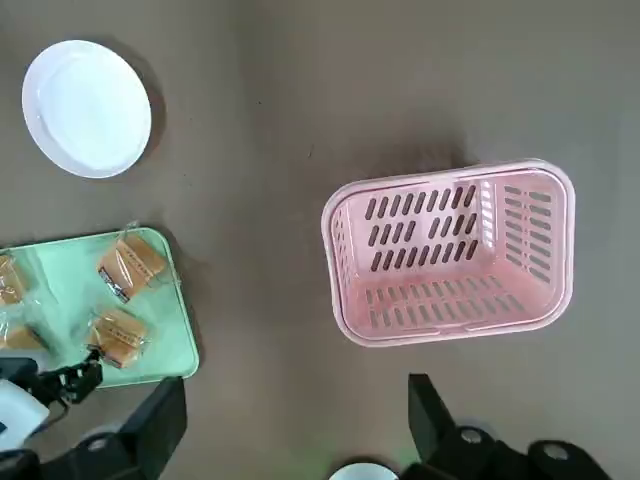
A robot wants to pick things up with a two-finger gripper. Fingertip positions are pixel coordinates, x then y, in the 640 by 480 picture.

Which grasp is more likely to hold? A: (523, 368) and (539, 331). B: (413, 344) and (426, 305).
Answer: B

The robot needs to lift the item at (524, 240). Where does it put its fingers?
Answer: [[446, 149], [446, 196]]

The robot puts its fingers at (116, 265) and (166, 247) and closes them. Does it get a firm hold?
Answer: No

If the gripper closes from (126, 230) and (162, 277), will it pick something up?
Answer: Yes

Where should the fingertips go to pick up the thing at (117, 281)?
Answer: [[118, 237], [155, 283]]

